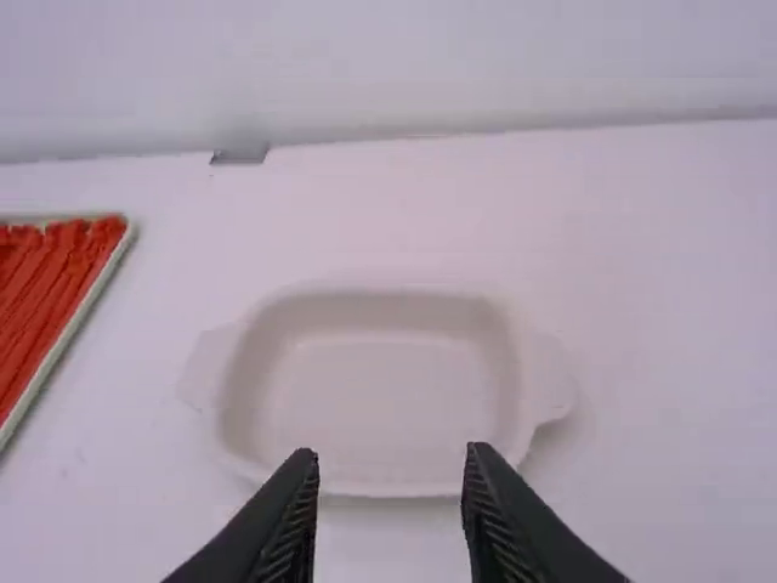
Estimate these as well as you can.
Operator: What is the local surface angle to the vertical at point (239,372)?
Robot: approx. 15°
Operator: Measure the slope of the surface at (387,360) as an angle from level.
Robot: approx. 1°
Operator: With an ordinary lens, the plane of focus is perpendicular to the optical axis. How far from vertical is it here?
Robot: approx. 48°
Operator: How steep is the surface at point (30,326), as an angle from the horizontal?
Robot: approx. 1°
